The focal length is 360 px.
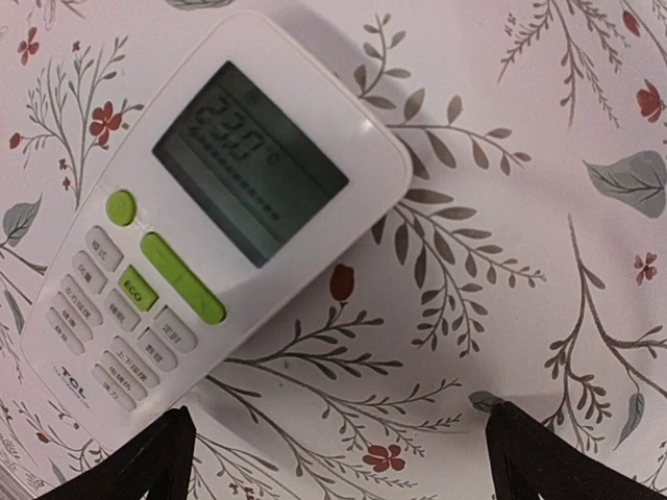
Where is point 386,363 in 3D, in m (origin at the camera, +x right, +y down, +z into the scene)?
(0.014, 0.031, 0.093)

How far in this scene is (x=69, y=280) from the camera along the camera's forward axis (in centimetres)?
7.9

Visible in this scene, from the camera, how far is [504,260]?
0.08 m

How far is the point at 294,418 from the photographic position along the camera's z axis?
10.0cm

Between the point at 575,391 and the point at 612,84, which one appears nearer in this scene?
the point at 612,84

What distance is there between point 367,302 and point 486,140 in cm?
5.0

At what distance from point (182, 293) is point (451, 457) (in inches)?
3.81

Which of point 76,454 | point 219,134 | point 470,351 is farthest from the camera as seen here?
point 76,454

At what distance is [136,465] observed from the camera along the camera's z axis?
63mm

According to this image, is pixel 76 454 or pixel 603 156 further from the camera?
pixel 76 454

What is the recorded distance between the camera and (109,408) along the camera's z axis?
0.290ft

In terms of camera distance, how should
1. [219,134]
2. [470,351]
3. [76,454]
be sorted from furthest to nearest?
1. [76,454]
2. [470,351]
3. [219,134]

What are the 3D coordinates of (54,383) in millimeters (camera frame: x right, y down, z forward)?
(-98, 47, 91)

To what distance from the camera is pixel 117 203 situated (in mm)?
73

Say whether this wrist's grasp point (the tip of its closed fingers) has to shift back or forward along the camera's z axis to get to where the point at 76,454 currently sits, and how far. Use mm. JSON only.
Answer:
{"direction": "forward", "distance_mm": 29}

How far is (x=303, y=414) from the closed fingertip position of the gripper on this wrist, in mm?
13

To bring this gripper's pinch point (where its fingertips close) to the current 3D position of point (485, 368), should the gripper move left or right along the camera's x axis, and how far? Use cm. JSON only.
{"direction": "right", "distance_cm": 4.1}

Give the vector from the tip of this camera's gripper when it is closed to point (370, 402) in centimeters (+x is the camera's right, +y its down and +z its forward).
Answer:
(0.9, -0.8, 0.3)

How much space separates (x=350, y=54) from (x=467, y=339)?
0.08m

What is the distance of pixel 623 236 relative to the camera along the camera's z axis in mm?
79

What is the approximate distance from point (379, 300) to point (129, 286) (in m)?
0.06

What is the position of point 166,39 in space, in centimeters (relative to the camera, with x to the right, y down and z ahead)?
(-4.7, -5.8, 7.9)

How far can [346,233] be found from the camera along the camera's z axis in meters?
0.07

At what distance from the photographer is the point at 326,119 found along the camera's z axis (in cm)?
6.6

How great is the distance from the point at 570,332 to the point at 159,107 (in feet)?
0.40

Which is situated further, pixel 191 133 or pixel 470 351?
pixel 470 351
